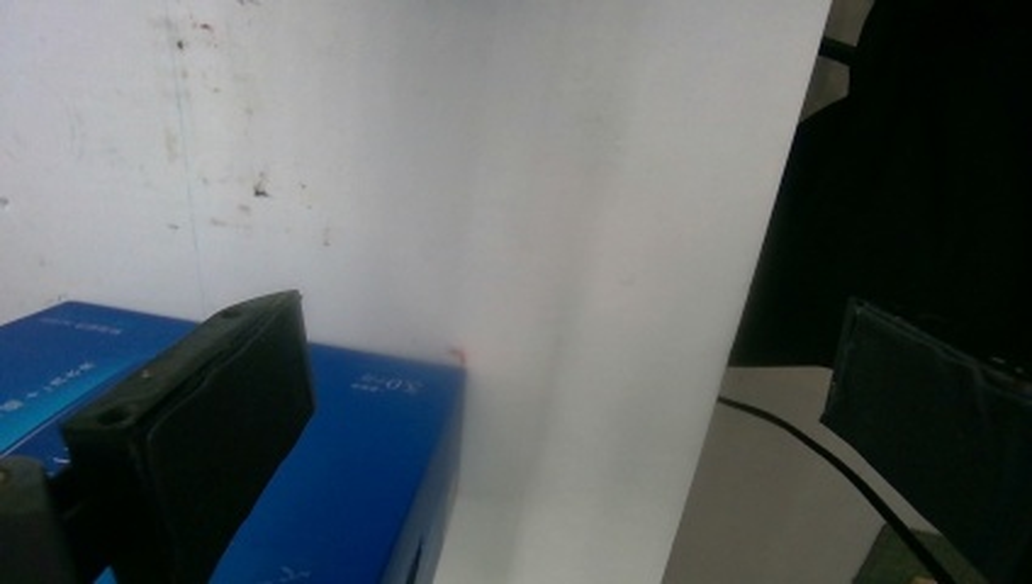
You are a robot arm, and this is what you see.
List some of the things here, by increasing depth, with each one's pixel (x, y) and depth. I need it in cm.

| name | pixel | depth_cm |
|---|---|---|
| blue box | [366, 492] | 20.6 |
| black cloth | [911, 193] | 34.7 |
| black cable | [831, 49] | 67.6 |

